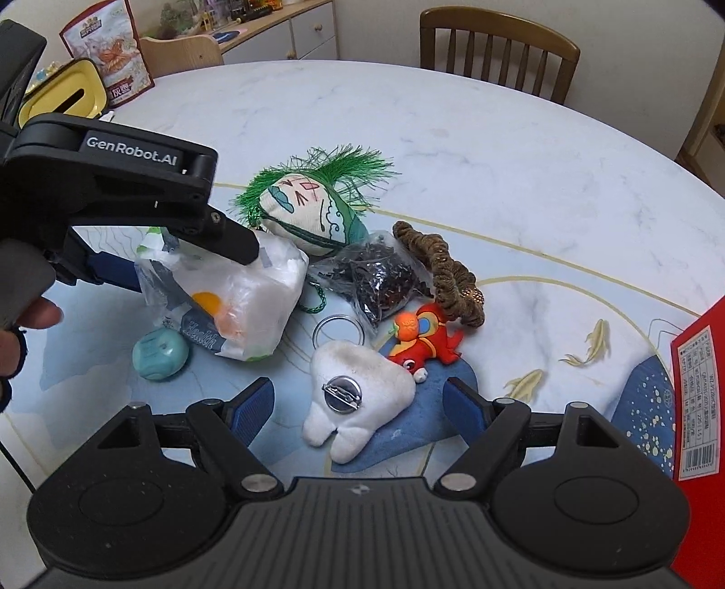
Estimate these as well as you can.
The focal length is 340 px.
### If an object sitting exactly at the photo's centre swapped places with the plastic bag @ column 235, row 309, which way would the plastic bag @ column 235, row 309 move, left or right?
right

### With y measured upward from the image's bottom edge, is the y of the tooth-shaped plush toy greater than the y of the green-tasselled doll?
no

